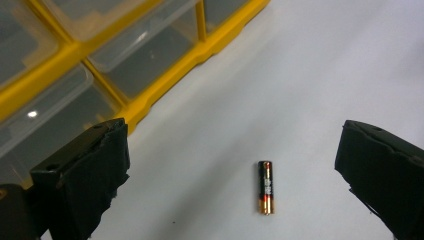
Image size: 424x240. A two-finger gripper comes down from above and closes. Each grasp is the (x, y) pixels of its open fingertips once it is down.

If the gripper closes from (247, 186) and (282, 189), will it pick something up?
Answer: Yes

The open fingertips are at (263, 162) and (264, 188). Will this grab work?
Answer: No

